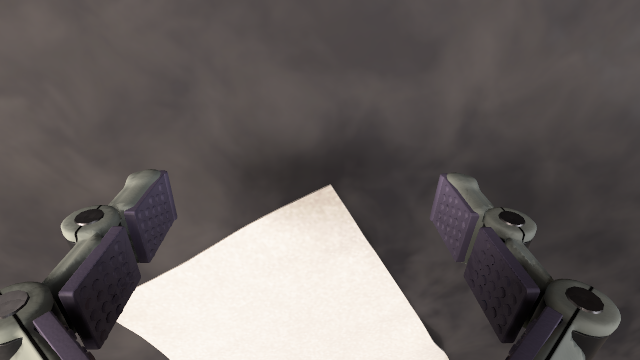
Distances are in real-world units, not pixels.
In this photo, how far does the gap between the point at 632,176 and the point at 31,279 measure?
35.2cm

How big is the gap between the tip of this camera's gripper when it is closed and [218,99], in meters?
0.063

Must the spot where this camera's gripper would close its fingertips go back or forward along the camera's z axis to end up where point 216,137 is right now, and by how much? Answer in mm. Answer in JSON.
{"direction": "forward", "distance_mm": 28}

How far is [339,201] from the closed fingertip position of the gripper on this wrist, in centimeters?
5.0

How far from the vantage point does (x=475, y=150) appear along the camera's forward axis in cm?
17.7

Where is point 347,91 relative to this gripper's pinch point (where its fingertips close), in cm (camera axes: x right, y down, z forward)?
(1.8, -4.7, 2.0)

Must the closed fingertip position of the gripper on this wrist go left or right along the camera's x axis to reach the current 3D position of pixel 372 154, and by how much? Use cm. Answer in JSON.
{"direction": "right", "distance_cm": 3.3}

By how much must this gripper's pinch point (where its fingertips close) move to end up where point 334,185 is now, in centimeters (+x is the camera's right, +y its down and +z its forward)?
(1.3, -0.3, 4.3)

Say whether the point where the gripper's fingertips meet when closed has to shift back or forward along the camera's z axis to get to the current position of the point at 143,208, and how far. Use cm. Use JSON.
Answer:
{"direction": "back", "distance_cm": 2.7}

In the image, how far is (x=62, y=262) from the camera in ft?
0.294

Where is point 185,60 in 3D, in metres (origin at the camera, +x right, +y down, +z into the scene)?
(-0.059, -0.052, 0.150)

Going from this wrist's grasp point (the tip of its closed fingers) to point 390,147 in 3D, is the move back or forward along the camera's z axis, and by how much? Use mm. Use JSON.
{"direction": "forward", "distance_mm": 34}

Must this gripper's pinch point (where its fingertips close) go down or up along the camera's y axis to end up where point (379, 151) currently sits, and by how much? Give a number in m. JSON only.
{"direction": "up", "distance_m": 0.020}

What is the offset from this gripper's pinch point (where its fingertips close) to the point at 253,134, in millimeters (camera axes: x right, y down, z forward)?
(-27, -28, 28)

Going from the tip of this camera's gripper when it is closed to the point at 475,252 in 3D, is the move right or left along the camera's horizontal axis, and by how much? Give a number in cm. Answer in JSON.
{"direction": "right", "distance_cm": 5.6}

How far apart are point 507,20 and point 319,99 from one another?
8.8cm

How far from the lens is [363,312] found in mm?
230

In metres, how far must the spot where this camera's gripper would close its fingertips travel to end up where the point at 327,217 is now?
0.055

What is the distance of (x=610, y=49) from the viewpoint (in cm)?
15.6

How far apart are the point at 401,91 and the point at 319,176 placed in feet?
0.193
